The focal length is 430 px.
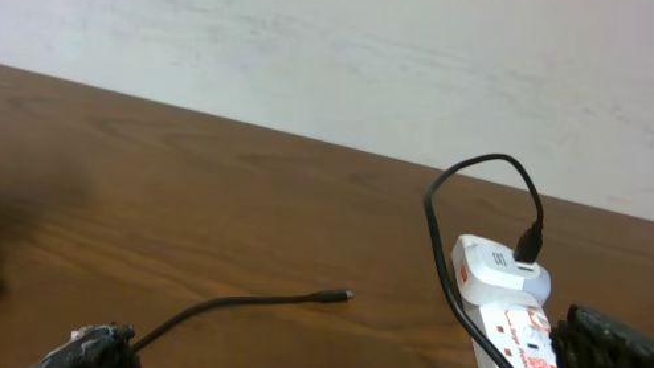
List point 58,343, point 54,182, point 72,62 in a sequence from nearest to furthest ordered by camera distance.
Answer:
point 58,343 < point 54,182 < point 72,62

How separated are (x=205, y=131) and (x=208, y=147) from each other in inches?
1.94

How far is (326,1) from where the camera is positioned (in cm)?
54.6

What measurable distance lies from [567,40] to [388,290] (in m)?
0.401

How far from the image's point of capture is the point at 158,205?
405mm

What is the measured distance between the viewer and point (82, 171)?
0.431 metres

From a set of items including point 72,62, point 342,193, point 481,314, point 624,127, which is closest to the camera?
point 481,314

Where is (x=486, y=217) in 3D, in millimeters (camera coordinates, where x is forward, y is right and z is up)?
(526, 197, -42)

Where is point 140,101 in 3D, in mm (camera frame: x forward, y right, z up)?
(615, -264, 117)

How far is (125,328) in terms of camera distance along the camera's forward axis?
271mm

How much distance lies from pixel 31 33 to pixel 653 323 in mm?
833

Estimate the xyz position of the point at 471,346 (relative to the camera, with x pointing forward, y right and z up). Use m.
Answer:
(0.325, 0.112, -0.125)

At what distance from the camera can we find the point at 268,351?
11.28 inches

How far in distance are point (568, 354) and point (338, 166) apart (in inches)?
18.77

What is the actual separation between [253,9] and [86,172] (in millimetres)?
289

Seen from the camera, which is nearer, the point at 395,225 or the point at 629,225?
the point at 395,225

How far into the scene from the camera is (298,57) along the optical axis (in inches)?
22.90

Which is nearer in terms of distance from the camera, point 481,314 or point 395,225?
point 481,314

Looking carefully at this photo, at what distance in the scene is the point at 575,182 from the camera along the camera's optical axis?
2.011 ft

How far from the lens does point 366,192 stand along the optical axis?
1.668 ft

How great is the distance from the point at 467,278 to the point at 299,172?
24.6 centimetres

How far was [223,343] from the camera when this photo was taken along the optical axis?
28.5 centimetres

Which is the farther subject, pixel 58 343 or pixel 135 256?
pixel 135 256
